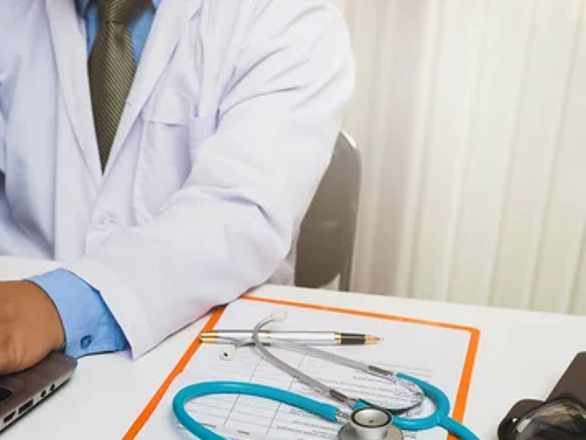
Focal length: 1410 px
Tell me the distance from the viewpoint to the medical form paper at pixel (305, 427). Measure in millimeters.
989 millimeters.
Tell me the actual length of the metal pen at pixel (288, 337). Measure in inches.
5.7 inches.
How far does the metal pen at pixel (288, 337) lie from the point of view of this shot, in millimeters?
1107 millimeters.
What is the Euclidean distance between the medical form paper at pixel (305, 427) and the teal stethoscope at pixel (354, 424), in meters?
0.038 meters.
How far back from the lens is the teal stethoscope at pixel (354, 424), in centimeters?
96.7 centimeters.
